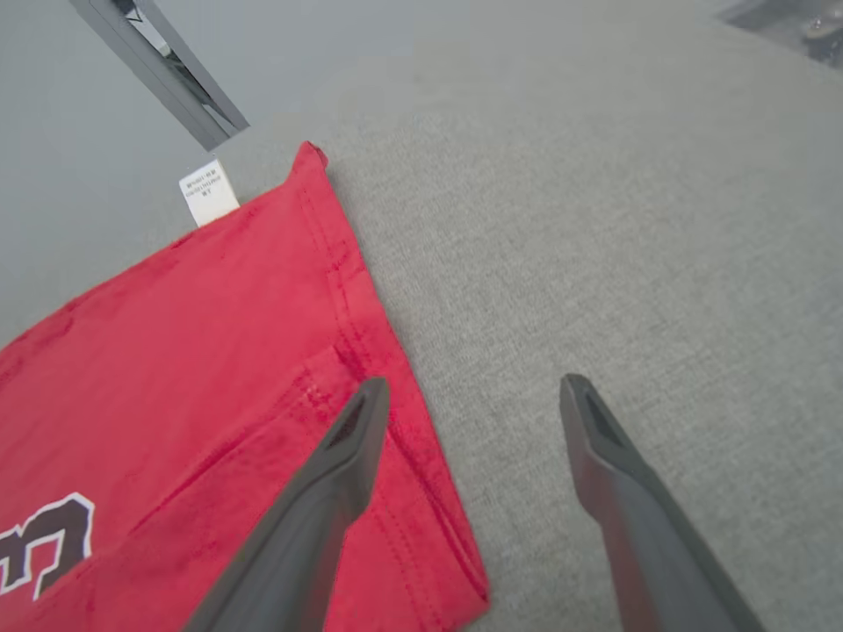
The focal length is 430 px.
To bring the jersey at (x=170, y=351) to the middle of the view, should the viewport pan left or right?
left
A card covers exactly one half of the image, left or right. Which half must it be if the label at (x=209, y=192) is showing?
right
